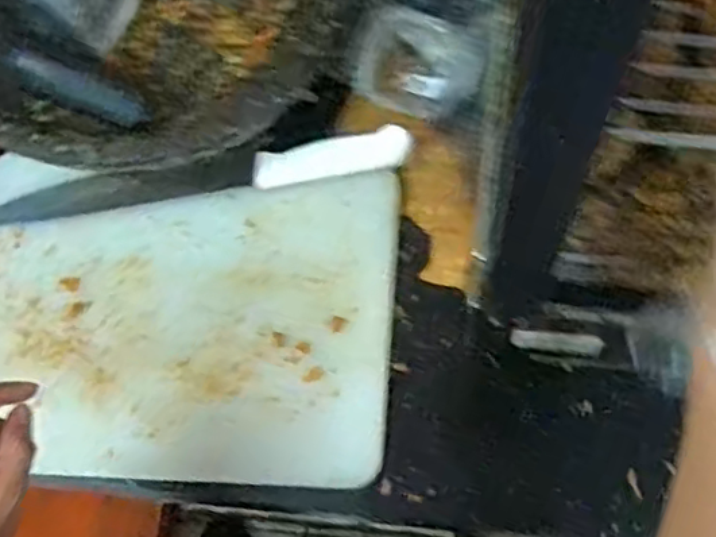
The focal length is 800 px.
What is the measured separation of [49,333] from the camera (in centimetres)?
67.0

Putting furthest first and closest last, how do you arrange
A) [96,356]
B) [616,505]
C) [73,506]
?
[73,506], [96,356], [616,505]

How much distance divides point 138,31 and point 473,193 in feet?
1.023

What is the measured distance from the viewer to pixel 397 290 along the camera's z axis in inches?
26.01

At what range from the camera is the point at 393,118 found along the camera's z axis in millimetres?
715

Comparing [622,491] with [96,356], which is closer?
[622,491]

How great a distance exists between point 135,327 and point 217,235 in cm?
10.0

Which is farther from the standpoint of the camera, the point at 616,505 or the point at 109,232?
the point at 109,232

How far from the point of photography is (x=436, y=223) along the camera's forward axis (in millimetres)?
681

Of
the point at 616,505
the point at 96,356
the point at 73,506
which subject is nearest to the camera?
the point at 616,505

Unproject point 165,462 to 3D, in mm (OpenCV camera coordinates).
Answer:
(-149, 151, 626)

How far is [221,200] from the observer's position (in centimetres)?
69.5

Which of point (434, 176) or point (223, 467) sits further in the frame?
point (434, 176)

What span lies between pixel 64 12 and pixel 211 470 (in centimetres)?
38.1

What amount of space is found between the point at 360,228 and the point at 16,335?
0.950ft

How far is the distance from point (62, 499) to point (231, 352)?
66.6 centimetres

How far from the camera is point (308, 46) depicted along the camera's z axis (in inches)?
26.35

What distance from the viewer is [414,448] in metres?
0.626

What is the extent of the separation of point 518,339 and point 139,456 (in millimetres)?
306

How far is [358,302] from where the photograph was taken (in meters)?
0.641

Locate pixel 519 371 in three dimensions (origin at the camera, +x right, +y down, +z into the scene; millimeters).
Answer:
(132, 84, 639)

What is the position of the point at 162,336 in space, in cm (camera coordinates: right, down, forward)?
(-15.8, 5.6, 66.4)

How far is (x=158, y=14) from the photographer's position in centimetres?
70.8
